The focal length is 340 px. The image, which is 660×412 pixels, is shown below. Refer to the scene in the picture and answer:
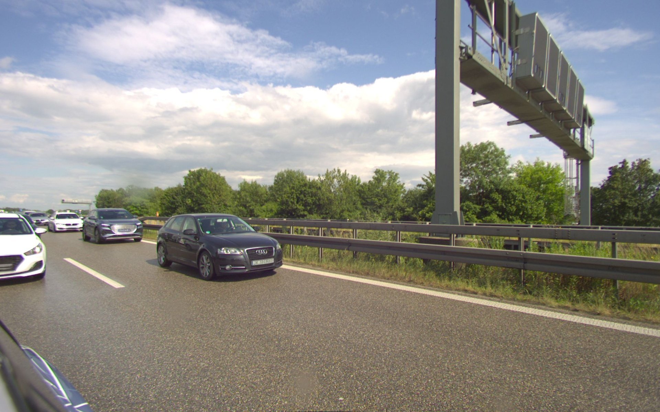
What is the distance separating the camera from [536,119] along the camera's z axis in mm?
13905

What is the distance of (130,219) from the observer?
54.4 ft

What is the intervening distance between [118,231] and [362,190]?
112ft

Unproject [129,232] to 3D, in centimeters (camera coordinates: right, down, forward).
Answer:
(-923, 128, 1616)

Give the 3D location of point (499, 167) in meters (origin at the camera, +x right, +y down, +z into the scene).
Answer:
(16.42, -3.48, 32.32)

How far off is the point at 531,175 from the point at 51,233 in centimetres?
4473

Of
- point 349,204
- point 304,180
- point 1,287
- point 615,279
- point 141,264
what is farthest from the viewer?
point 304,180

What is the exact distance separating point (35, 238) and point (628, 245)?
11.7 m

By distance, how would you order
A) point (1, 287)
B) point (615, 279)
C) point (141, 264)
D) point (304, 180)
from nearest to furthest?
point (615, 279), point (1, 287), point (141, 264), point (304, 180)

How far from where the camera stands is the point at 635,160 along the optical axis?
33865mm

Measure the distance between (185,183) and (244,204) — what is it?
81.3 feet

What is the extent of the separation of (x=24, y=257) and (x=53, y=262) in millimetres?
3178

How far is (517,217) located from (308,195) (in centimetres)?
2585

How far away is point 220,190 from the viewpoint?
240ft

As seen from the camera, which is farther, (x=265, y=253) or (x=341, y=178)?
(x=341, y=178)

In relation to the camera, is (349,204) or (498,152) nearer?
(498,152)

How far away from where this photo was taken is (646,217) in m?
31.7

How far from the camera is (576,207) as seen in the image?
22.8 meters

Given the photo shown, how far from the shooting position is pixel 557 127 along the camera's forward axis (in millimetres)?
15256

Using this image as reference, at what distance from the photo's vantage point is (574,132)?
17.5 meters

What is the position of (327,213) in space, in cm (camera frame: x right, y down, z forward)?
(29, 108, 4755)

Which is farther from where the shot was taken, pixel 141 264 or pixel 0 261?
pixel 141 264

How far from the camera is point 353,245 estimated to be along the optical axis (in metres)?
8.53
